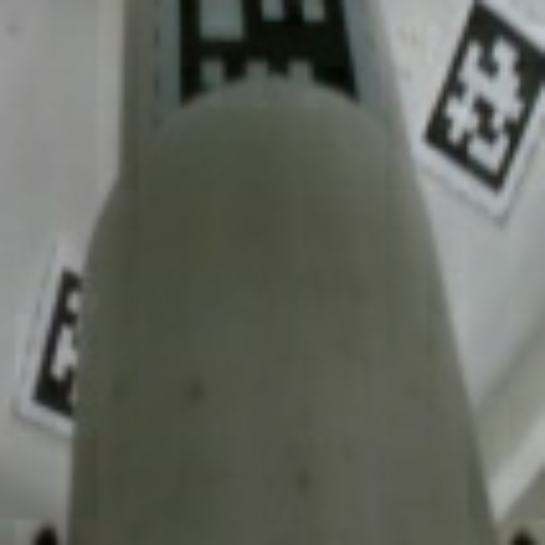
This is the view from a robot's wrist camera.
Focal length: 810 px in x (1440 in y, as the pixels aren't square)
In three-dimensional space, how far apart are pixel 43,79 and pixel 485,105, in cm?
9.0cm
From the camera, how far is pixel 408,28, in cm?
16.2cm
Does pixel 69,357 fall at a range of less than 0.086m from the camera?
No
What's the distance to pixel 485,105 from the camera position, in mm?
170mm
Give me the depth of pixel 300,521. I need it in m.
0.067m
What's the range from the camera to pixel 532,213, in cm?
18.0cm
